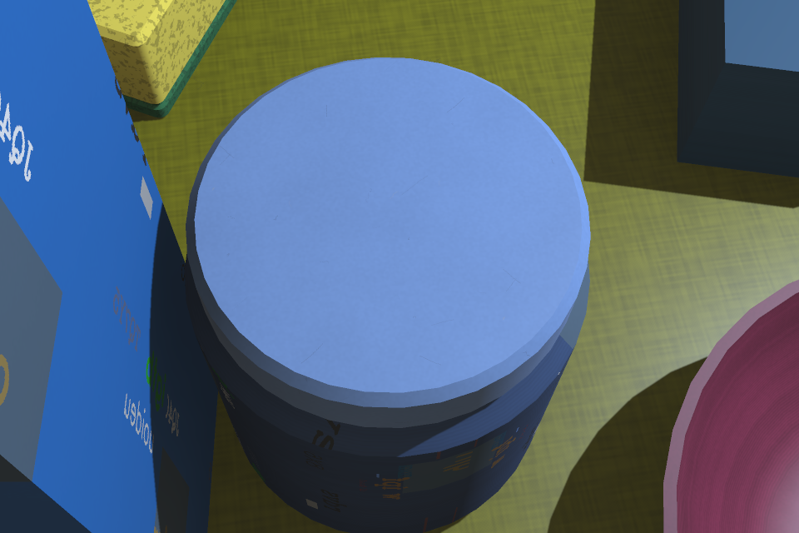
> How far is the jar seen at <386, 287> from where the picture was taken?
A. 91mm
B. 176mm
B
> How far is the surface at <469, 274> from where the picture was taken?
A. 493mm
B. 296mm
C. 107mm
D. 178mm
D
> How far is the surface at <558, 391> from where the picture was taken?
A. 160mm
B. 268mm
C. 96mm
B
